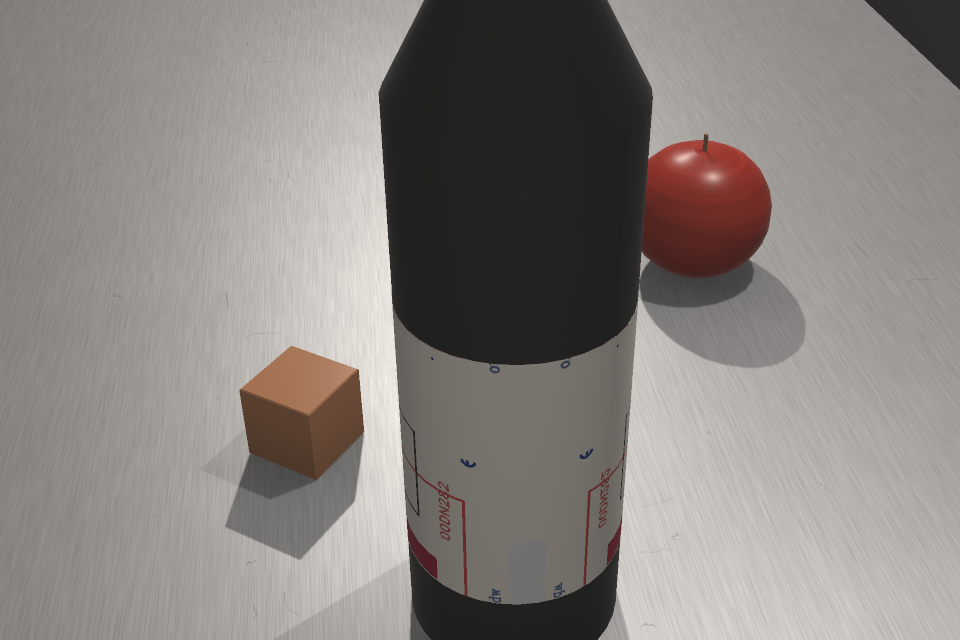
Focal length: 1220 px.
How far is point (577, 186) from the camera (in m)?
0.37
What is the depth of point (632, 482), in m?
0.58
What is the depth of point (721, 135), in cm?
87.7
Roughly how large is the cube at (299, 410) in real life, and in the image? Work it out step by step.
Real size ≈ 6.6 cm
Edge pixels: (240, 390), (362, 433)
Size in the image = √((362 - 240)² + (433 - 390)²) = 129 px
